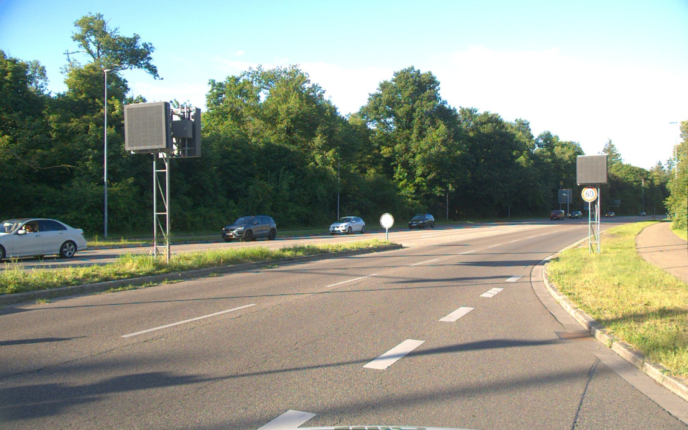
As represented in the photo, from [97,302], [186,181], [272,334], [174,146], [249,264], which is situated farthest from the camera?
[186,181]

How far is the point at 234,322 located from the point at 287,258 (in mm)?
9698

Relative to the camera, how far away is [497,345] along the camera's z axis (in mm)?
7004

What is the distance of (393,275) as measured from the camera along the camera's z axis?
14.4m

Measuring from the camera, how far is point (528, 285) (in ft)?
42.7

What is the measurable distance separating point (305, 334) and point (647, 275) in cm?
933

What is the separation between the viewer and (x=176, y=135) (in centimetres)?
1416

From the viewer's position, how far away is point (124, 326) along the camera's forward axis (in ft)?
25.5

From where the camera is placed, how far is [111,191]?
37753 millimetres

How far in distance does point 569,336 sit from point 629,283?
535 cm

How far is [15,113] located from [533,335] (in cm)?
4333

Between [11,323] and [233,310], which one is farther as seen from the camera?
[233,310]

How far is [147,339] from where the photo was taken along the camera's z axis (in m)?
7.00

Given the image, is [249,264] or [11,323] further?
[249,264]

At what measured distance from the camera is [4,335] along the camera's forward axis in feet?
23.7

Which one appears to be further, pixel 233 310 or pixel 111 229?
pixel 111 229

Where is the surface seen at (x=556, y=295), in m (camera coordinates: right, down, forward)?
(4.13, 1.59, 11.56)

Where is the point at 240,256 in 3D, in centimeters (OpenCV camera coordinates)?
(-306, 120, 1615)

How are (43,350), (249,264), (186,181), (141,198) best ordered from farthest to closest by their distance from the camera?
(186,181), (141,198), (249,264), (43,350)

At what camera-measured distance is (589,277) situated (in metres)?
13.1

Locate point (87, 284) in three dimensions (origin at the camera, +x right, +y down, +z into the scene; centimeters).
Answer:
(-501, 133, 1108)

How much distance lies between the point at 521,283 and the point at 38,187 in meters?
36.1

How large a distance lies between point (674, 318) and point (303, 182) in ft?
170
